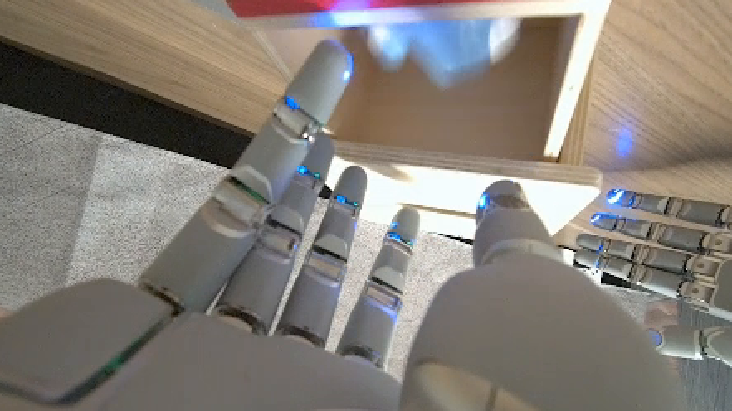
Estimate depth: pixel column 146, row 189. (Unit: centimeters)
~43.1cm.

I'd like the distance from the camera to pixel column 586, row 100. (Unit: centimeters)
~17.8cm.

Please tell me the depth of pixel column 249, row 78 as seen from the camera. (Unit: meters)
~0.384m.

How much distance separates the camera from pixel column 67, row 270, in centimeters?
~38.9cm.

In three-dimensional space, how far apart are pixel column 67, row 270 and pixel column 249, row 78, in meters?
~0.275m.

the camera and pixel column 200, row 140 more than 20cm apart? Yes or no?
Yes.

